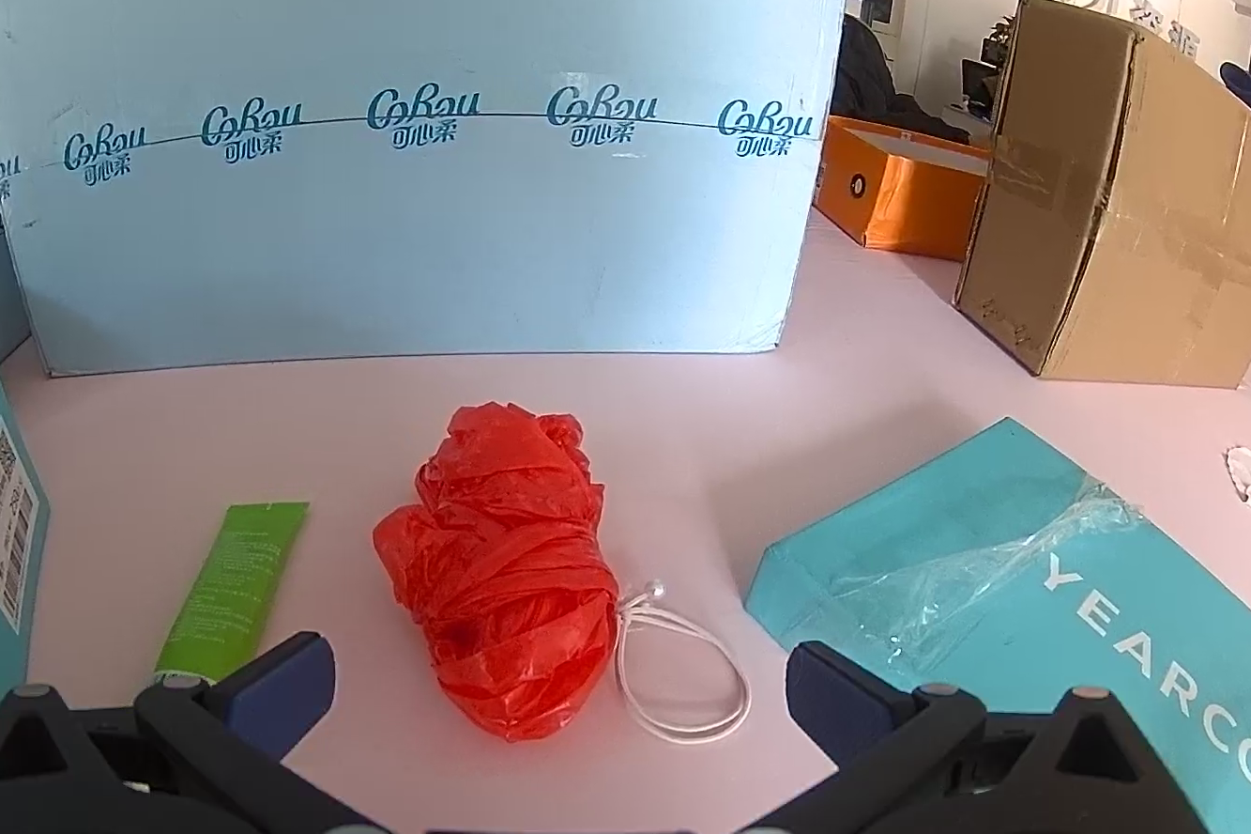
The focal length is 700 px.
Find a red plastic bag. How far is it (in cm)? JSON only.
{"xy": [503, 593], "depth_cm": 19.2}
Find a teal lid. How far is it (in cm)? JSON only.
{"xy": [1099, 602], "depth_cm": 21.0}
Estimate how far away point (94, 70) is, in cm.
24.8
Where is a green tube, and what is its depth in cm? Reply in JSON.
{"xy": [240, 583], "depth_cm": 23.3}
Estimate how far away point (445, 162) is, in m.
0.313
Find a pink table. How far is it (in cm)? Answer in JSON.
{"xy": [883, 433], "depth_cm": 35.0}
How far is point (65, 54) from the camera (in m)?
0.238
